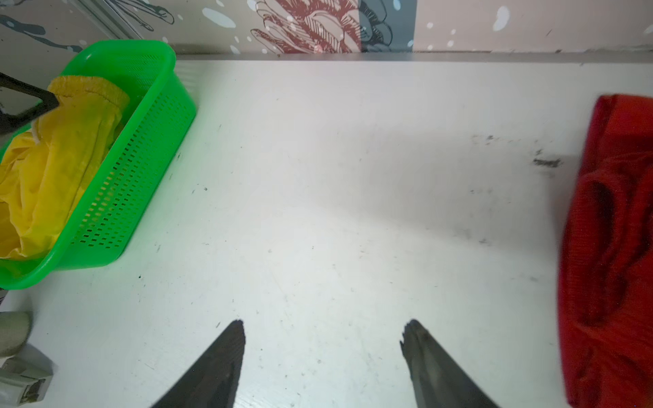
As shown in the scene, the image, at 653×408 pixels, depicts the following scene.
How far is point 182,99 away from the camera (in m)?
0.398

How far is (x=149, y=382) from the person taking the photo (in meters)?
0.291

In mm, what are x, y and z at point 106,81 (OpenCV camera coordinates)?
(-384, -195, 400)

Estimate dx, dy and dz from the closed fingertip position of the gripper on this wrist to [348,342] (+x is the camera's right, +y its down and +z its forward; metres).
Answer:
(0.026, 0.096, 0.157)

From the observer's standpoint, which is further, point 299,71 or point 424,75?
point 299,71

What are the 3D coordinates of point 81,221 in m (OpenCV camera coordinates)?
(-0.306, 0.024, 0.287)

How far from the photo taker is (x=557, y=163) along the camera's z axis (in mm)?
259

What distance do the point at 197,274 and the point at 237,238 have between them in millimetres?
73

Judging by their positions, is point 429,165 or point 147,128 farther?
point 147,128

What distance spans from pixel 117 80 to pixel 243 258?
1.487 feet

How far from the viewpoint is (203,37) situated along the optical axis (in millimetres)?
496

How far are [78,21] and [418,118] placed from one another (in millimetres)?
703

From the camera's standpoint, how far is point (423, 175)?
0.292m

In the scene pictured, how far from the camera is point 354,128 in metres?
0.341

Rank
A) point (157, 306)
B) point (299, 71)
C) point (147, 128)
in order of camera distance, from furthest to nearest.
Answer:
1. point (299, 71)
2. point (147, 128)
3. point (157, 306)

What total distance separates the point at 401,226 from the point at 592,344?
178 mm

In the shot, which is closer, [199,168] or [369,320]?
[369,320]

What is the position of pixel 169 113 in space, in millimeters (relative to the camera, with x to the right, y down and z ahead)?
(-261, -136, 382)

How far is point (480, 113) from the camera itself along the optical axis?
301 mm

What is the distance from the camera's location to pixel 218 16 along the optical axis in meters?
0.442

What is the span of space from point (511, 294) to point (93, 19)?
0.860m

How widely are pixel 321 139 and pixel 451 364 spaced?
0.313 m

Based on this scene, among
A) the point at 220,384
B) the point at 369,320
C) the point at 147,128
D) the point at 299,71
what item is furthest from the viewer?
the point at 299,71

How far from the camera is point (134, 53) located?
0.403 metres

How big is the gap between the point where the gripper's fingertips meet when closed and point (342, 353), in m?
0.189

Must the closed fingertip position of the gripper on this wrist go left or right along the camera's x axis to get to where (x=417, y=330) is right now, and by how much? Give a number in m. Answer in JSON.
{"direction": "right", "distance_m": 0.035}

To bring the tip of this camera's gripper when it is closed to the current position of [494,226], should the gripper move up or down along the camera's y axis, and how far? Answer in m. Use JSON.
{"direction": "up", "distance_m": 0.023}
